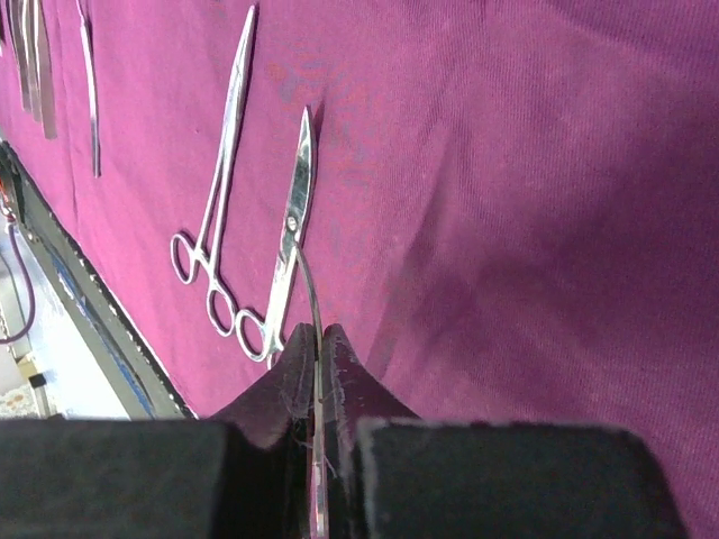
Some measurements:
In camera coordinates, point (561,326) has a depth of 0.126 m.
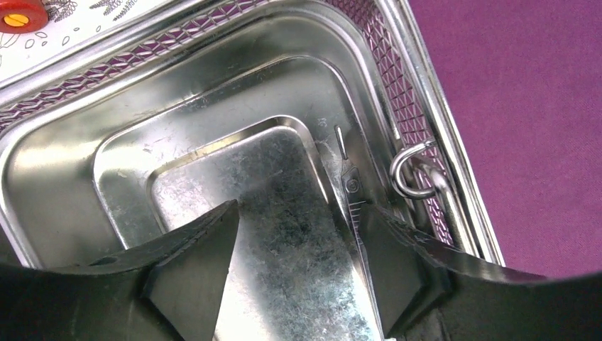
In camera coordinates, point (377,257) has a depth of 0.122 m.
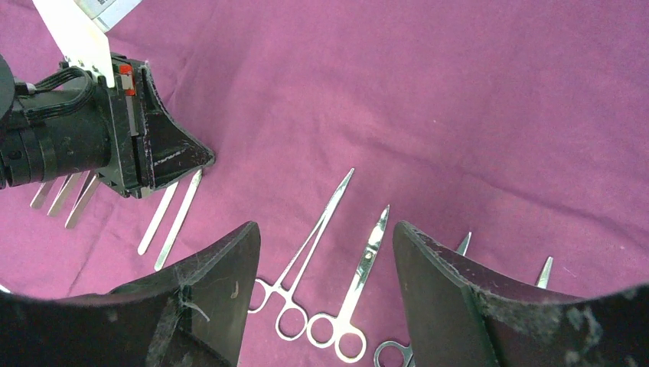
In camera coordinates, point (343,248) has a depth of 0.295 m.
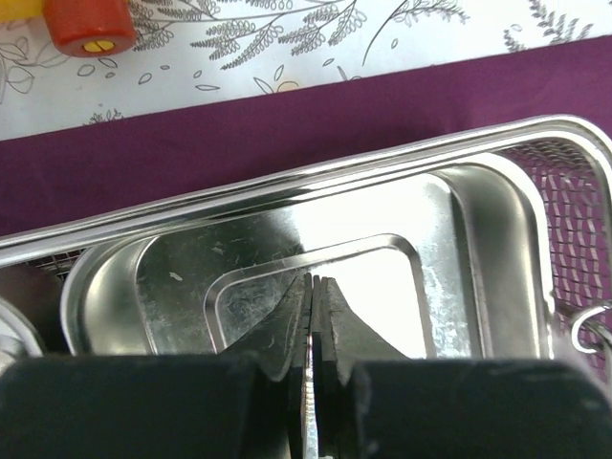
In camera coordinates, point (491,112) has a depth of 0.182 m.
